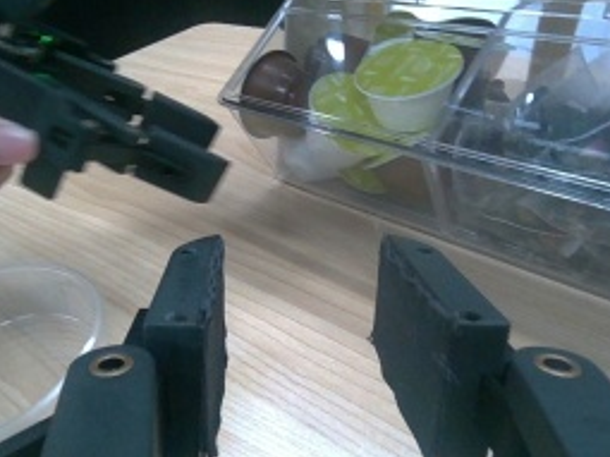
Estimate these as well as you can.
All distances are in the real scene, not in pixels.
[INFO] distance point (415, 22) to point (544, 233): 13.5 cm
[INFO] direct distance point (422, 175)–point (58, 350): 20.8 cm
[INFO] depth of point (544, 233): 25.0 cm
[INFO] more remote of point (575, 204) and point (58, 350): point (58, 350)
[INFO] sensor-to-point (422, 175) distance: 27.1 cm
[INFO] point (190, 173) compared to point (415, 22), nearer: point (190, 173)
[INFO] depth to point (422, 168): 26.6 cm
